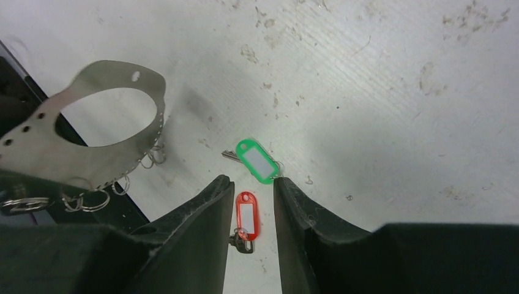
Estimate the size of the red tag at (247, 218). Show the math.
Real size ≈ 4.9 cm
Edges: (245, 191), (249, 240)
Apparent size = √((249 − 245)² + (240 − 191)²) = 49 px
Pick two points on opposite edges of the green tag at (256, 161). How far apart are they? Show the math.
Real size ≈ 2.4 cm
Edges: (248, 169), (266, 152)
Apparent size = √((266 − 248)² + (169 − 152)²) = 25 px
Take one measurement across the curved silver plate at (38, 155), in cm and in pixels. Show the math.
Real size ≈ 11.5 cm
Edges: (39, 177), (160, 74)
Apparent size = √((160 − 39)² + (177 − 74)²) = 159 px
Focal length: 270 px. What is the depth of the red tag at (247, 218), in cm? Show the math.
Distance from the camera = focal length × real size ÷ apparent size = 270 × 4.9 ÷ 49 = 27.0 cm
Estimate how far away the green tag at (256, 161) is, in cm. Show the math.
Distance from the camera = focal length × real size ÷ apparent size = 270 × 2.4 ÷ 25 = 25.9 cm
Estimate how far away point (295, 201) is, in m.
0.099
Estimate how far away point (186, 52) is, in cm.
27.3
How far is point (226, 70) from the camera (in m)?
0.258
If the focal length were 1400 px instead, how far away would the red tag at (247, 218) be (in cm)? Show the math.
Distance from the camera = focal length × real size ÷ apparent size = 1400 × 4.9 ÷ 49 = 140.0 cm
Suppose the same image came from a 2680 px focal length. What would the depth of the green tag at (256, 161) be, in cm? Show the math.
Distance from the camera = focal length × real size ÷ apparent size = 2680 × 2.4 ÷ 25 = 257.3 cm
